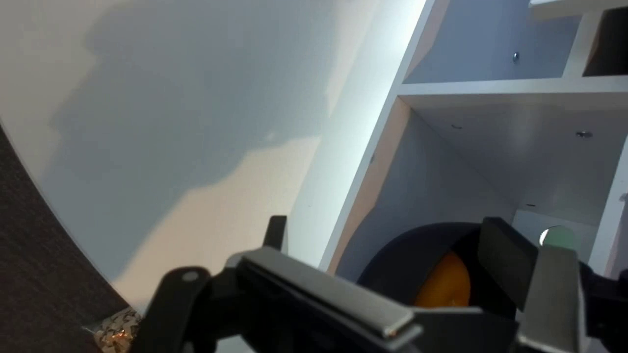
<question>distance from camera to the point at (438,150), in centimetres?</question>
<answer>29.7 centimetres</answer>
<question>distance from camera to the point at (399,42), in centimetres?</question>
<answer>35.4 centimetres</answer>
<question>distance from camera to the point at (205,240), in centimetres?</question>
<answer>26.3 centimetres</answer>
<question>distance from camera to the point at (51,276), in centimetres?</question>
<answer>84.4 centimetres</answer>
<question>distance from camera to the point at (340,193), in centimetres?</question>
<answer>33.4 centimetres</answer>
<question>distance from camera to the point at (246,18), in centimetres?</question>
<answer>25.5 centimetres</answer>
